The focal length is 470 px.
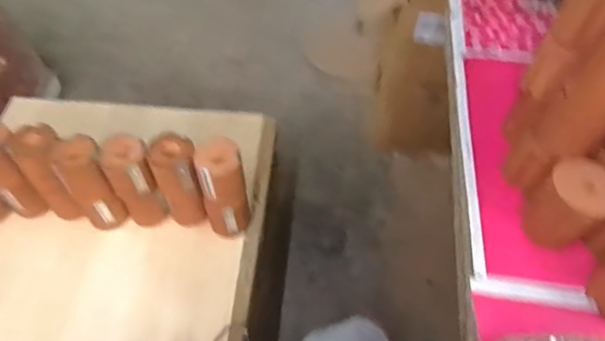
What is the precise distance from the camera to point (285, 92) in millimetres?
1890

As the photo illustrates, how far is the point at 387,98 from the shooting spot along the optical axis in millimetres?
1328

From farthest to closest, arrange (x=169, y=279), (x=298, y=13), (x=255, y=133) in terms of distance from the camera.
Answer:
1. (x=298, y=13)
2. (x=255, y=133)
3. (x=169, y=279)

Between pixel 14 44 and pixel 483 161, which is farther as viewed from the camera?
pixel 14 44

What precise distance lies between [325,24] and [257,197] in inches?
40.36

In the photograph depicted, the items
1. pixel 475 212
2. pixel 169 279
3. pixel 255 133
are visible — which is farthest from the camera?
pixel 255 133

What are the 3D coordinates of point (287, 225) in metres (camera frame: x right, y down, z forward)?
(-0.042, 0.154, 1.307)

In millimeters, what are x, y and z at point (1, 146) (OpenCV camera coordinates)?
(-502, -40, 779)

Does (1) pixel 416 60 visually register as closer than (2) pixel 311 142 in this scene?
Yes

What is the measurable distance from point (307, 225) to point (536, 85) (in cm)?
84.0

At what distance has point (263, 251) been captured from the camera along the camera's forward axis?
3.902 feet

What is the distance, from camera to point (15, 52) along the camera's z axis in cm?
130.3

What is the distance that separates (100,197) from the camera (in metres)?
0.84

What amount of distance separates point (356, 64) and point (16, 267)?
1.32m

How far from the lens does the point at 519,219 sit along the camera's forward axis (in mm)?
622

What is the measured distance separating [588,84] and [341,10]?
1.28m

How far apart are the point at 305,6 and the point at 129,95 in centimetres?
72.7

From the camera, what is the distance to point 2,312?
80.1 centimetres

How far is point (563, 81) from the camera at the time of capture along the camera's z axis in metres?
0.55

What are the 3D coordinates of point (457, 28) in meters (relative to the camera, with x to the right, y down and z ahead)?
(0.274, -0.251, 0.829)

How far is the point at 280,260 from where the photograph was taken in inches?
47.82

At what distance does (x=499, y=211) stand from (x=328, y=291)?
0.73m

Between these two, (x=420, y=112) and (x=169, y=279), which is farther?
(x=420, y=112)
